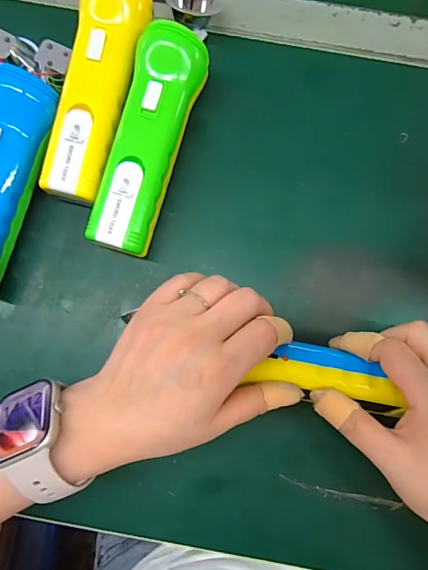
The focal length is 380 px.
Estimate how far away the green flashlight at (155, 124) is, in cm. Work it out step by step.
Edges: (180, 24), (117, 250)
True size ≈ 17.1 cm
Size in the image = sqrt((180 - 117)^2 + (250 - 24)^2) = 235 px
Depth = focal length * true size / size in the image = 380 * 17.1 / 235 = 27.7 cm
